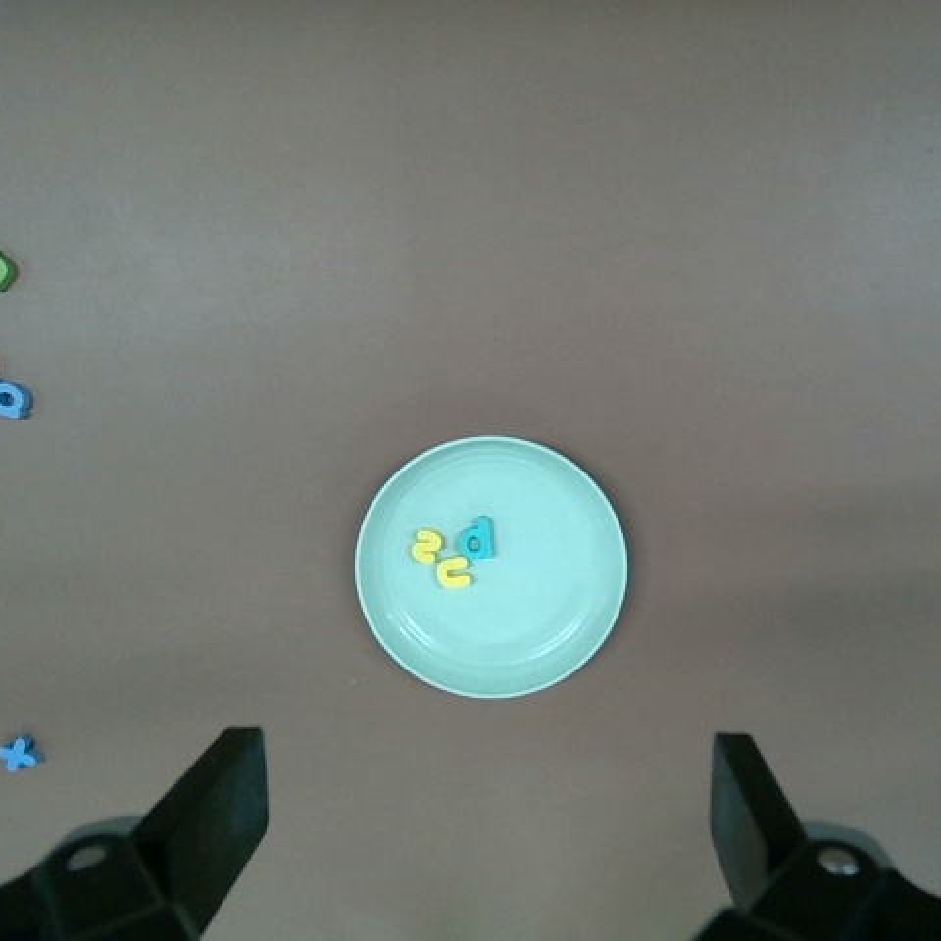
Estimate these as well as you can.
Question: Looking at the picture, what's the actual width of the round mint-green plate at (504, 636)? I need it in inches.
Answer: around 7.8 inches

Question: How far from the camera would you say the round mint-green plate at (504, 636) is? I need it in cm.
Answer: around 58.5 centimetres

